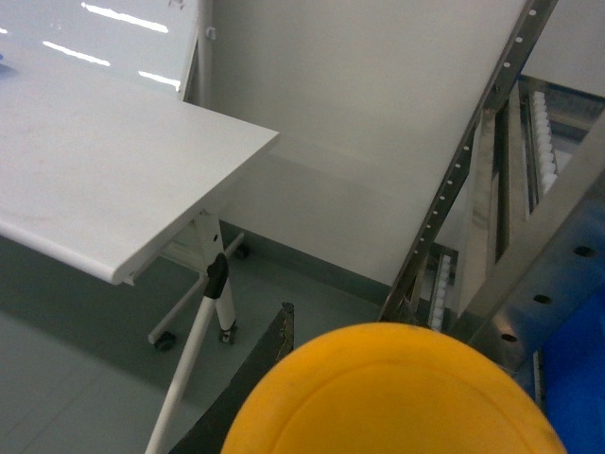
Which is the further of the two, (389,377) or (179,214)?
(179,214)

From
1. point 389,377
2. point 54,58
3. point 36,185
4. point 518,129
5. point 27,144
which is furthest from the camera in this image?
point 54,58

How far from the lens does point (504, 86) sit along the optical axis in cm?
78.5

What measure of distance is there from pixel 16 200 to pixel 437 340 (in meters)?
0.624

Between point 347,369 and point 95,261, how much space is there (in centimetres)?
47.5

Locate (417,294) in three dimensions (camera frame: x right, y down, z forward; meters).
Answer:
(0.311, 0.167, 1.074)

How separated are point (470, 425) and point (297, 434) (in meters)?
0.029

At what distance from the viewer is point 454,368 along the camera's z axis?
7.0 cm

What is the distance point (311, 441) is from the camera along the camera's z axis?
0.199 ft

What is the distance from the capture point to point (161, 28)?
0.856m

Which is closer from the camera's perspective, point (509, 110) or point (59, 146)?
point (59, 146)

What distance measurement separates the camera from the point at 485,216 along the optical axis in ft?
1.814

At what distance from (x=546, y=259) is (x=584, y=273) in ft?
0.093

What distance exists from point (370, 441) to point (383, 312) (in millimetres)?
1204

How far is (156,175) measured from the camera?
0.624 m

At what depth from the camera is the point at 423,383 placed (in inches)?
2.66

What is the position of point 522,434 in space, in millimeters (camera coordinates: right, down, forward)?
(35, 33, 62)

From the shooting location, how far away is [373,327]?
0.253 feet

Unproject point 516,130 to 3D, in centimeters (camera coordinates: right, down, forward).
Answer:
(39.8, -20.3, 71.4)

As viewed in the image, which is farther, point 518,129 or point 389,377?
point 518,129

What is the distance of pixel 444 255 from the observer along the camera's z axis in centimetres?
121.8

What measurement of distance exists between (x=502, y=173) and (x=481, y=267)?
9.79 inches

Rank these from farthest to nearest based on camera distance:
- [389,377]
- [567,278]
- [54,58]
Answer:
[54,58] → [567,278] → [389,377]
